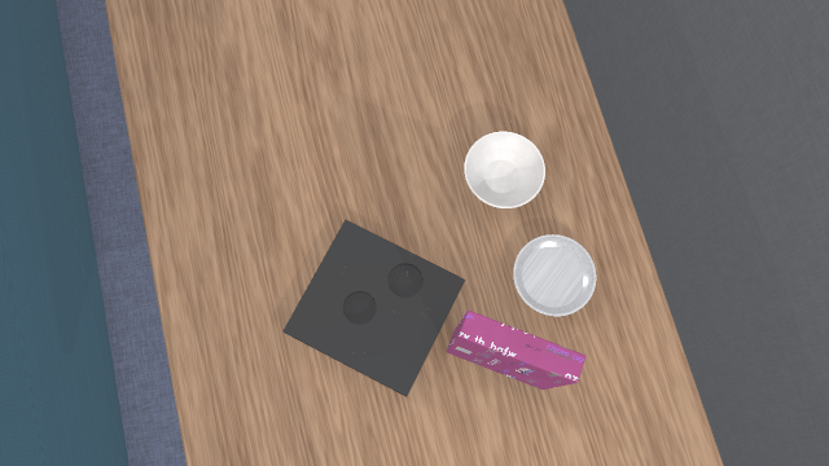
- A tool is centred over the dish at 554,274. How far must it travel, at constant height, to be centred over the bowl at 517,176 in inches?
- 4.7 inches
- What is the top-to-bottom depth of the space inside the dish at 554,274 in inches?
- 0.4 inches
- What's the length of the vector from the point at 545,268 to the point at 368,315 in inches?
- 7.5 inches
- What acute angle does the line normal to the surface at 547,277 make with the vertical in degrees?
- 0°
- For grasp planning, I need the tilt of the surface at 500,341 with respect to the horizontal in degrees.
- 0°
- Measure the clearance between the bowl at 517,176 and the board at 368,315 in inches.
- 3.2 inches
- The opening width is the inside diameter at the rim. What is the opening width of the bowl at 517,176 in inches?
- 3.2 inches
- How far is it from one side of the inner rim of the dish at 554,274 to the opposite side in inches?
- 3.2 inches
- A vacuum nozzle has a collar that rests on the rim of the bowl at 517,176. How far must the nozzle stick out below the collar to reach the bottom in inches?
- 0.8 inches
